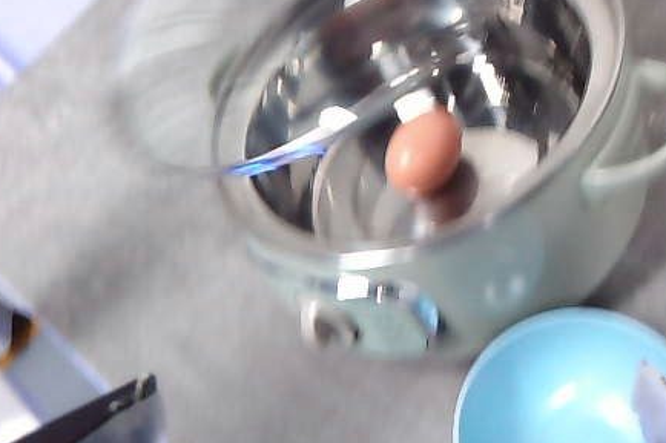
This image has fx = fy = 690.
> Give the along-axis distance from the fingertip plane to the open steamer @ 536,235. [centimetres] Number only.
19.8
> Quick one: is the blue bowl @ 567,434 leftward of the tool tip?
no
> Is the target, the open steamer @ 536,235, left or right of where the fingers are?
right
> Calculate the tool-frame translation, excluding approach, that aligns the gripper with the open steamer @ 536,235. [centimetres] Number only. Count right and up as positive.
6.3, -3.6
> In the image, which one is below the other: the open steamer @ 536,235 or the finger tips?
the finger tips
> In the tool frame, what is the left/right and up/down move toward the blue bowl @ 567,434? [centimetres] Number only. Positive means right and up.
8.8, -15.2
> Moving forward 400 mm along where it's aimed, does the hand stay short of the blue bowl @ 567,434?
no
